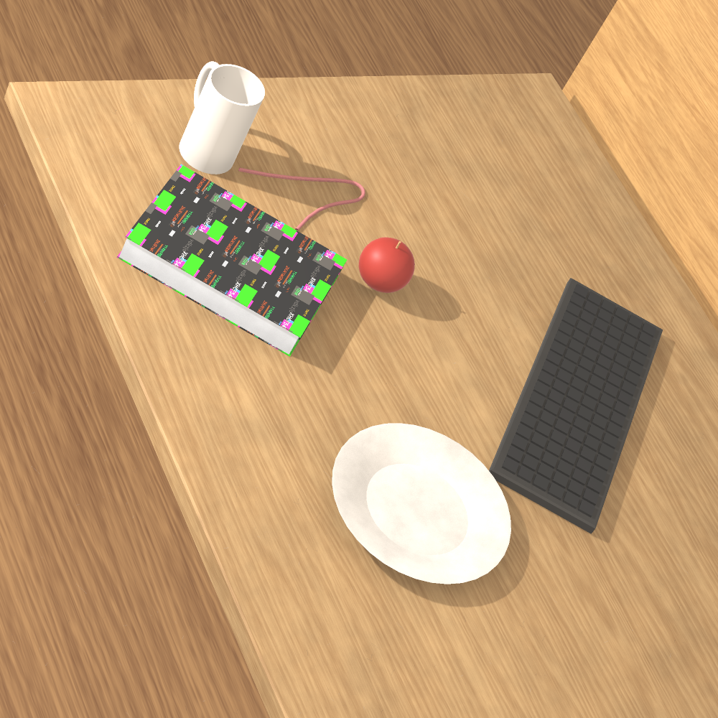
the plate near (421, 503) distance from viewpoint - 1.9 m
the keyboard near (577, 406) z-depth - 2.1 m
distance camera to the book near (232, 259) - 2.0 m
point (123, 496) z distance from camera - 2.9 m
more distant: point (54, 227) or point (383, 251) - point (54, 227)
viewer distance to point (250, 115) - 2.1 m
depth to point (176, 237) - 2.0 m
